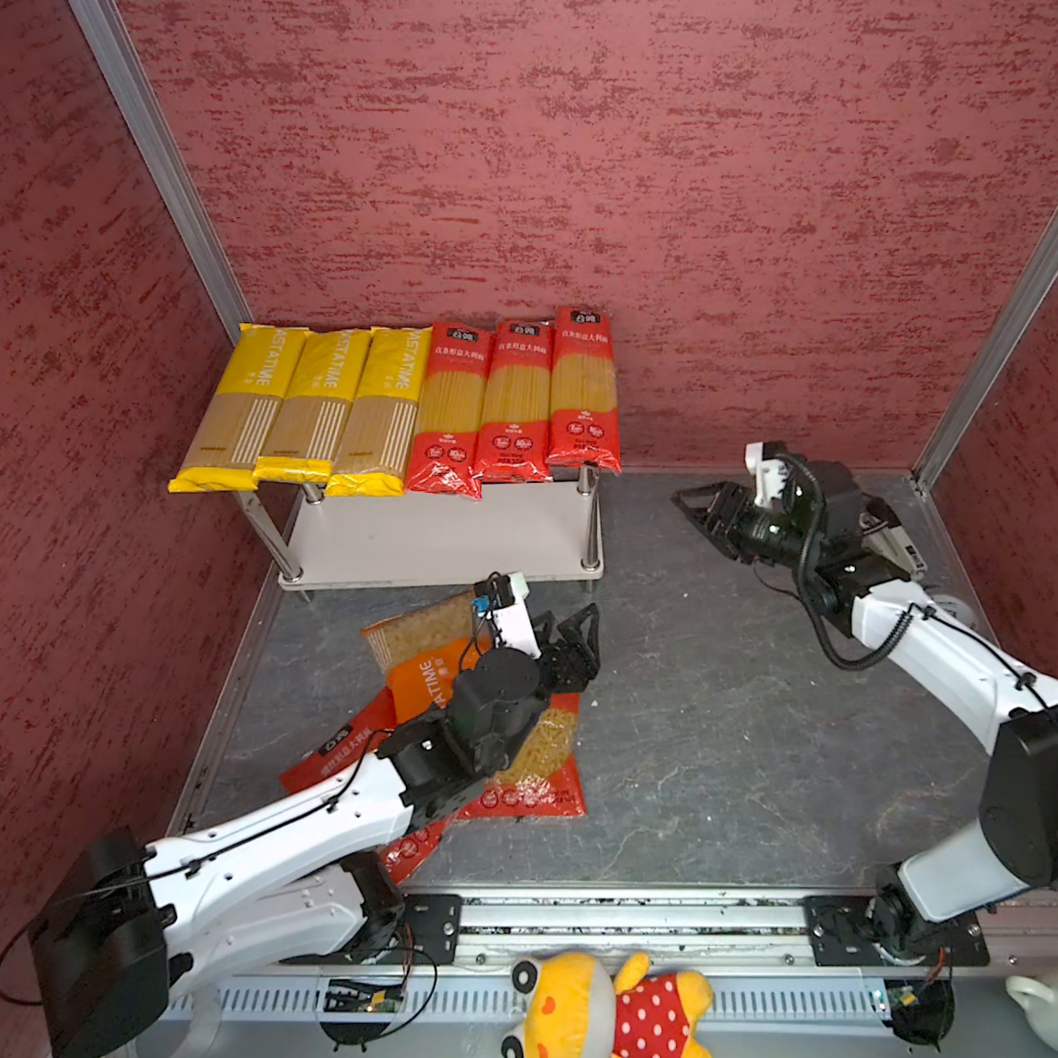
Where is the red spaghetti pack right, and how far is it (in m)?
(586, 402), 0.793 m
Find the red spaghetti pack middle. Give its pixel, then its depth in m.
(516, 400), 0.787 m
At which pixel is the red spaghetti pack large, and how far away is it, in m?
(444, 458), 0.732 m
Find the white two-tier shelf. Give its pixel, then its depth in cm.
(515, 531), 107.0 cm
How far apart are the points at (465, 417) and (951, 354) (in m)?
0.823
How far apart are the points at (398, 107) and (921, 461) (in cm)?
105.5
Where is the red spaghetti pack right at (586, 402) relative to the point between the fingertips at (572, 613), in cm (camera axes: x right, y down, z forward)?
1.6, -25.6, 3.1
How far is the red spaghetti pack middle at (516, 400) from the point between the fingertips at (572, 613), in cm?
26.7
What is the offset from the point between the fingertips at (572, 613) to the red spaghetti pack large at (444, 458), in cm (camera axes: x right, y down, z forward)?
-14.4, -18.0, -3.0
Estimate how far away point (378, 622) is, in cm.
101.7
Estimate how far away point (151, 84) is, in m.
0.777
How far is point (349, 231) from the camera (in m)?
0.909
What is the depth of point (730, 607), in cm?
104.9
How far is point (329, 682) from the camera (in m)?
0.961
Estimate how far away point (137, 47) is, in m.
0.751
